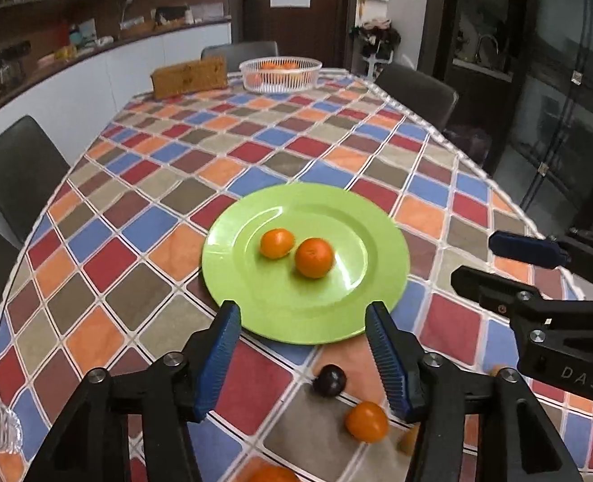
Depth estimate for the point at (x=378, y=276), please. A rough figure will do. ~11 in
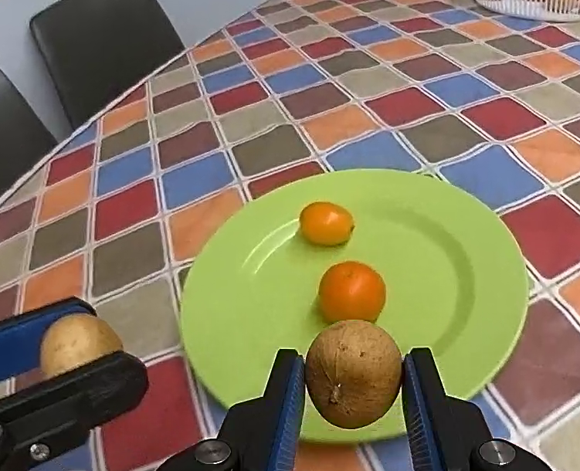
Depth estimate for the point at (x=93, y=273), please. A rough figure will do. ~15 in
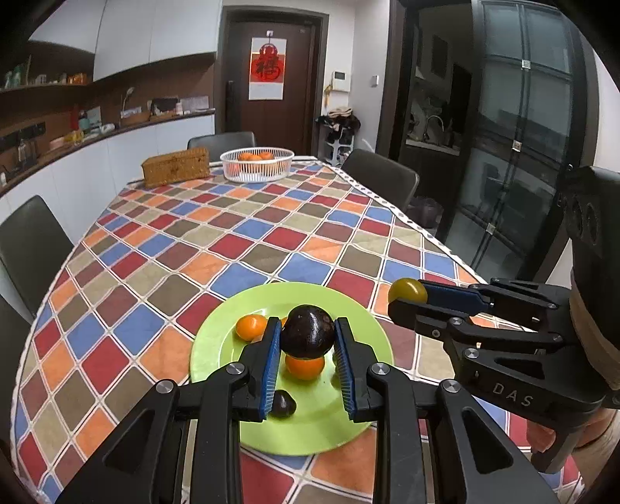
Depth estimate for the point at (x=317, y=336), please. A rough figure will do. ~4 in
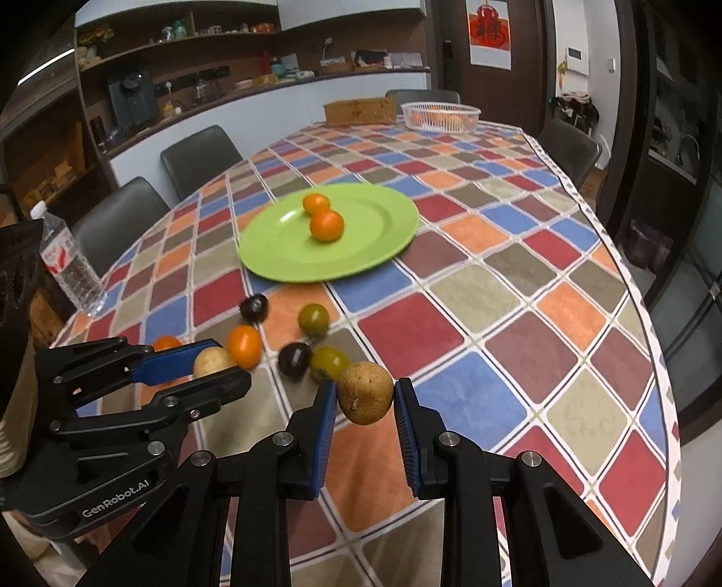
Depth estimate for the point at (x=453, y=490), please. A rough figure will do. ~2 in
